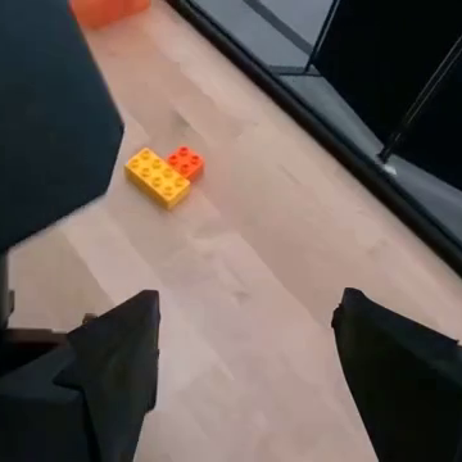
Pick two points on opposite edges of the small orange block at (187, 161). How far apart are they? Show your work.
True size ≈ 3.7 cm
Edge pixels: (173, 151), (201, 172)
Size in pixels = √((201 - 173)² + (172 - 151)²) = 35 px
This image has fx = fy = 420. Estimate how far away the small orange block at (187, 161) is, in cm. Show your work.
Depth = focal length × true size / size in pixels = 420 × 3.7 / 35 = 44.4 cm
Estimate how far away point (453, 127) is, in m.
1.37
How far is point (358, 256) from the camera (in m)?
0.43
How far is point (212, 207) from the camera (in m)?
0.43
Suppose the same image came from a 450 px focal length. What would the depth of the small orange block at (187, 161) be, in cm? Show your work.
Depth = focal length × true size / size in pixels = 450 × 3.7 / 35 = 47.6 cm
